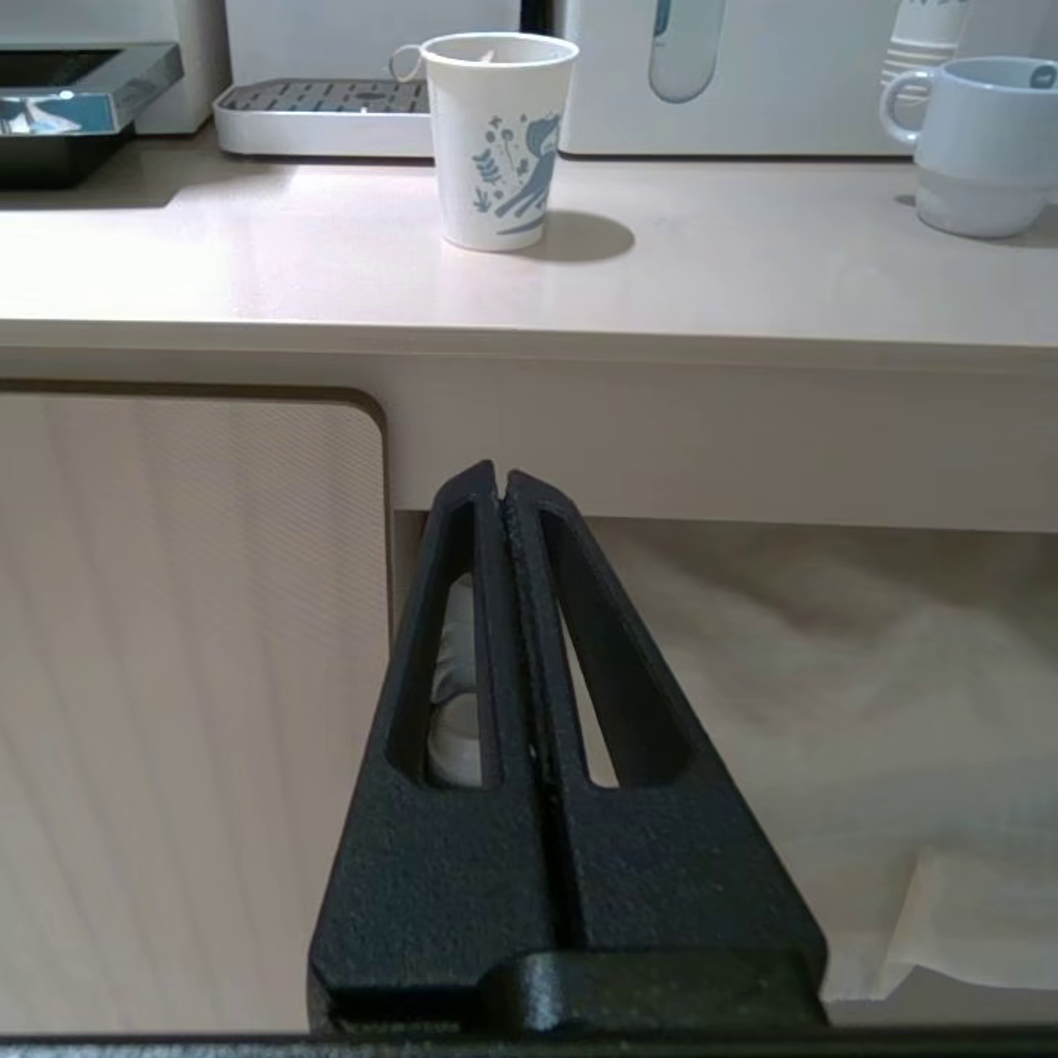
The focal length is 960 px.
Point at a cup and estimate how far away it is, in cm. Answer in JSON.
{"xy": [995, 141], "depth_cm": 46.8}
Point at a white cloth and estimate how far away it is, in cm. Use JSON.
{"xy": [1027, 717], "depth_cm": 68.2}
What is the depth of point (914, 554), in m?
0.711
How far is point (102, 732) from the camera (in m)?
0.592
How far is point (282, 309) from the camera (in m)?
0.433
